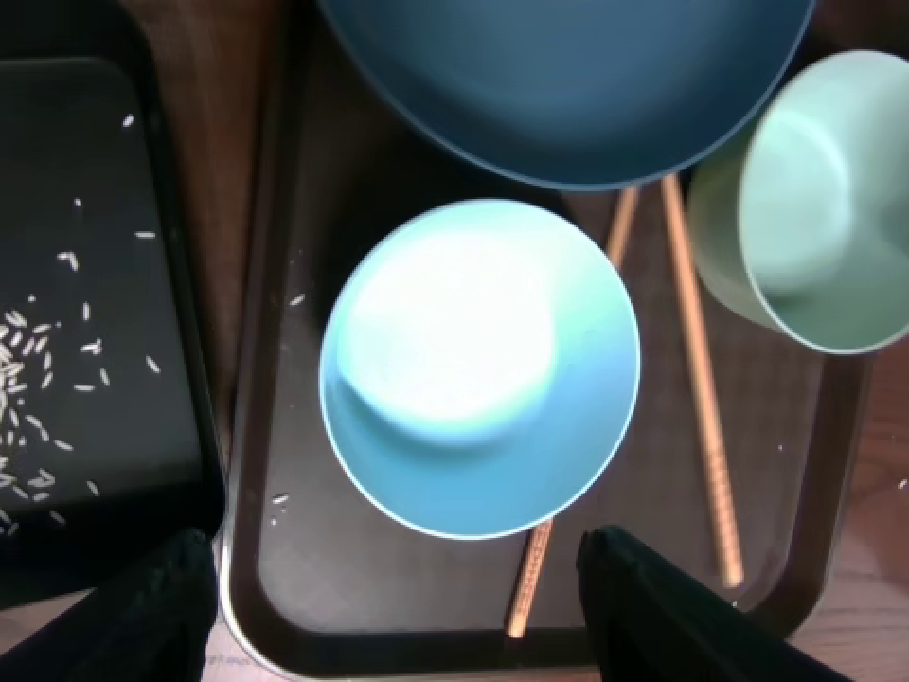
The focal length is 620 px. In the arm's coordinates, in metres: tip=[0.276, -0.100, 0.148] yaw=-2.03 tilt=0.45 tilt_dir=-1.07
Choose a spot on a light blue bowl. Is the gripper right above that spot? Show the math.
Light blue bowl: pixel (478, 377)
Spot straight below the gripper: (286, 390)
Error right in the picture ≈ 0.080 m
Error up in the picture ≈ 0.003 m
Picture right, in the arm's axes = (cos(yaw), sin(yaw)) = (cos(-2.03), sin(-2.03)) = (-0.443, -0.896)
Picture up, in the arm's axes = (-sin(yaw), cos(yaw)) = (0.896, -0.443)
Move = error right × picture right + error up × picture up = 0.080 × (-0.443, -0.896) + 0.003 × (0.896, -0.443) = (-0.033, -0.073) m
Goal = tip + move = (0.276, -0.100) + (-0.033, -0.073) = (0.243, -0.173) m
Distance to move = √((-0.033)² + (-0.073)²) = 0.080 m
Lined up (within 0.02 m)? 0.080 ≥ 0.02, so no
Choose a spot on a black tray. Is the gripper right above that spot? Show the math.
Black tray: pixel (16, 78)
Spot straight below the gripper: (286, 390)
Error right in the picture ≈ -0.092 m
Error up in the picture ≈ 0.111 m
Picture right, in the arm's axes = (cos(yaw), sin(yaw)) = (cos(-2.03), sin(-2.03)) = (-0.443, -0.896)
Picture up, in the arm's axes = (-sin(yaw), cos(yaw)) = (0.896, -0.443)
Move = error right × picture right + error up × picture up = -0.092 × (-0.443, -0.896) + 0.111 × (0.896, -0.443) = (0.140, 0.033) m
Goal = tip + move = (0.276, -0.100) + (0.140, 0.033) = (0.416, -0.067) m
Distance to move = √(0.140² + 0.033²) = 0.144 m
Lined up (within 0.02 m)? 0.144 ≥ 0.02, so no
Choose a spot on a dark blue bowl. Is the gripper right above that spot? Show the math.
Dark blue bowl: pixel (580, 93)
Spot straight below the gripper: (286, 390)
Error right in the picture ≈ 0.120 m
Error up in the picture ≈ 0.122 m
Picture right, in the arm's axes = (cos(yaw), sin(yaw)) = (cos(-2.03), sin(-2.03)) = (-0.443, -0.896)
Picture up, in the arm's axes = (-sin(yaw), cos(yaw)) = (0.896, -0.443)
Move = error right × picture right + error up × picture up = 0.120 × (-0.443, -0.896) + 0.122 × (0.896, -0.443) = (0.056, -0.162) m
Goal = tip + move = (0.276, -0.100) + (0.056, -0.162) = (0.332, -0.262) m
Distance to move = √(0.056² + (-0.162)²) = 0.171 m
Lined up (within 0.02 m)? 0.171 ≥ 0.02, so no
